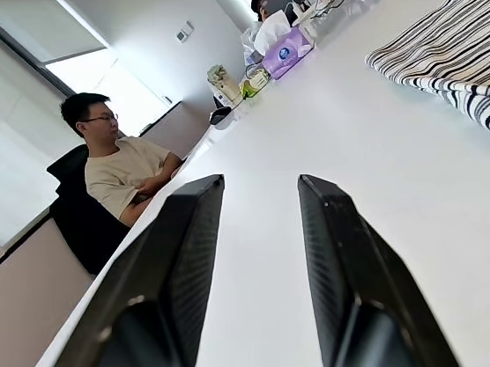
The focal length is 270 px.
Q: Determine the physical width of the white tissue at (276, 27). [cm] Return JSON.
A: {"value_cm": 5.8}
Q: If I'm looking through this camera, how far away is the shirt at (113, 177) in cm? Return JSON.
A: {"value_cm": 125.6}
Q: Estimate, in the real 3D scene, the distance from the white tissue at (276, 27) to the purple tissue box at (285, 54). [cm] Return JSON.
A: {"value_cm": 7.2}
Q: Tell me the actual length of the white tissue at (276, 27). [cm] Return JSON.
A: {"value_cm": 10.2}
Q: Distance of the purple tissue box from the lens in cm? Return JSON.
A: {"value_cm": 64.7}
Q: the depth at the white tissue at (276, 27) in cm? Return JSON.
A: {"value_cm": 65.5}
